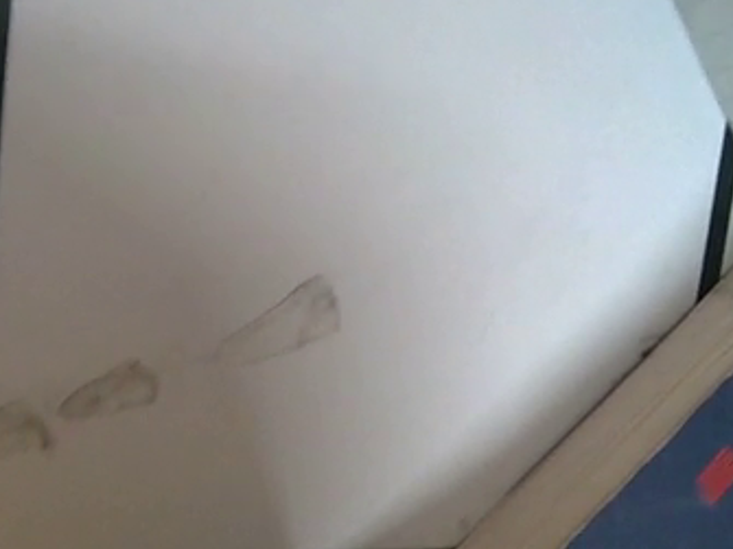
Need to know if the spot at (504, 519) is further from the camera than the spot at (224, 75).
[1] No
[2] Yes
2
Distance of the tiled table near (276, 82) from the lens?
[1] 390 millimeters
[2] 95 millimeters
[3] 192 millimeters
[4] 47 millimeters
2
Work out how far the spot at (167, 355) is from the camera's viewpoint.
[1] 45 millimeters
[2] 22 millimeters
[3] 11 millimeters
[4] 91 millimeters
4
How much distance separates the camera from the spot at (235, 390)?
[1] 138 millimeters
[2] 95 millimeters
2
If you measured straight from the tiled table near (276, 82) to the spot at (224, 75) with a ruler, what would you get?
6 millimeters
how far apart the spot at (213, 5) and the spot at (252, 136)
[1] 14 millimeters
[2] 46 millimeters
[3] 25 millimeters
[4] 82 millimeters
1
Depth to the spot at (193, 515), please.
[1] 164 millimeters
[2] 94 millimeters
2
